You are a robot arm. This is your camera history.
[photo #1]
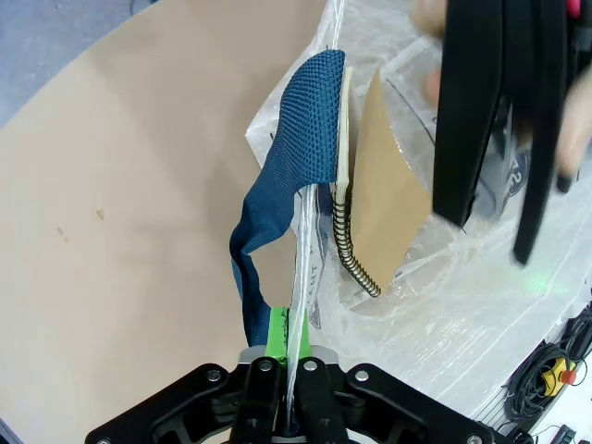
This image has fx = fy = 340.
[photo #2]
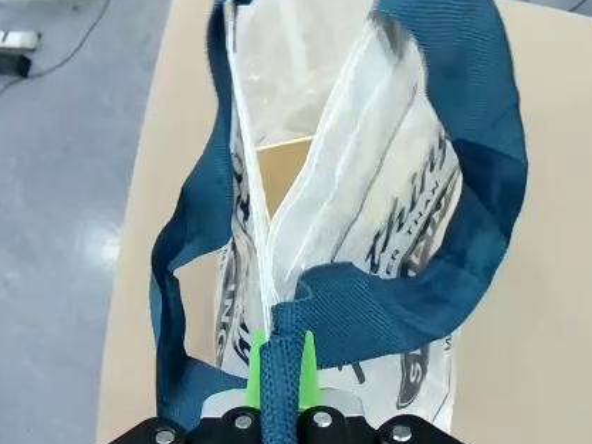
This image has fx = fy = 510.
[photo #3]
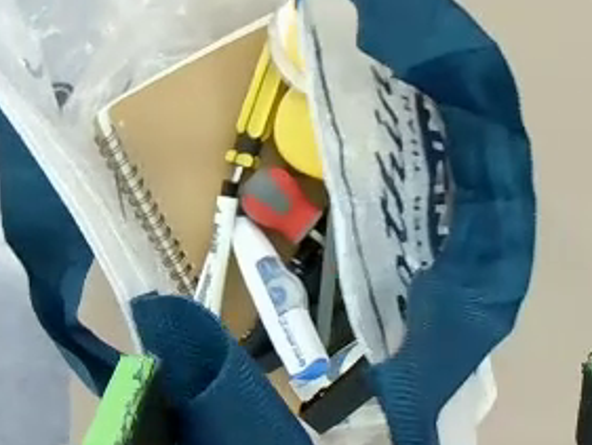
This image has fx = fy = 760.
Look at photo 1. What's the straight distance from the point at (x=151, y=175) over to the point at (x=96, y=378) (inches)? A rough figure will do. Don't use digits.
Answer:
ten inches
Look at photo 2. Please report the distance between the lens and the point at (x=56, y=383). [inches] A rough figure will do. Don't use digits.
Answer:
fifty-five inches
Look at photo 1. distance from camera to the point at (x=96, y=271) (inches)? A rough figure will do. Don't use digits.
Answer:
thirteen inches
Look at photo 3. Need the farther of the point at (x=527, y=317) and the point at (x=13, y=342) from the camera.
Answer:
the point at (x=13, y=342)
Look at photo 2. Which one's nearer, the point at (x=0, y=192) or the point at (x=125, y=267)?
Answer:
the point at (x=125, y=267)
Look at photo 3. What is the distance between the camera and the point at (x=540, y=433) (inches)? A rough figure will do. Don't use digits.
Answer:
seventeen inches
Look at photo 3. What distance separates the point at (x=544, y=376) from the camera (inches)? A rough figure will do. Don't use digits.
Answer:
seventeen inches
